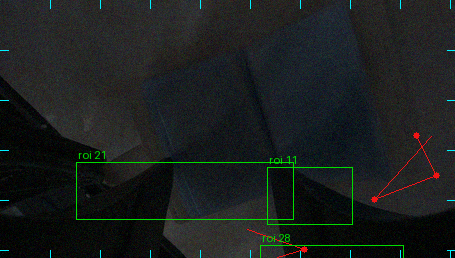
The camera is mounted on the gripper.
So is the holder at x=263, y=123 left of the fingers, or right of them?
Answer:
right
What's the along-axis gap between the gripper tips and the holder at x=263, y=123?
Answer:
Around 1.8cm to go.
